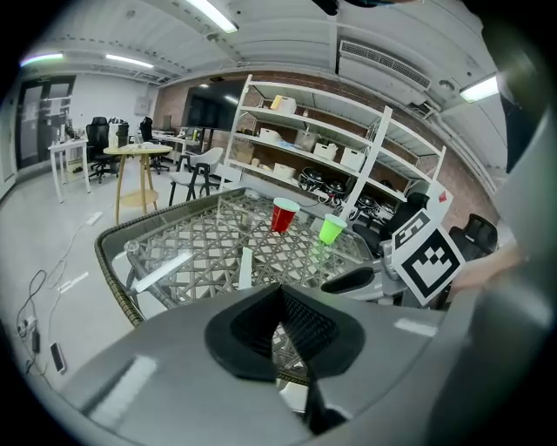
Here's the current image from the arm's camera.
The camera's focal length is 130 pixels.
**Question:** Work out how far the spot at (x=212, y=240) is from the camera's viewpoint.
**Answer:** 28.1 cm

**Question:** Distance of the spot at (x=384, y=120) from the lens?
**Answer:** 109.2 cm

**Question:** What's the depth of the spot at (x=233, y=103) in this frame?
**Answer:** 129.9 cm

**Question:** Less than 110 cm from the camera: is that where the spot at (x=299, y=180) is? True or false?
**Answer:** false

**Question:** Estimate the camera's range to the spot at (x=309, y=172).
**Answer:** 173.9 cm

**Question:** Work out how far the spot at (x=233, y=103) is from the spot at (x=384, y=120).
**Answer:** 187.5 cm

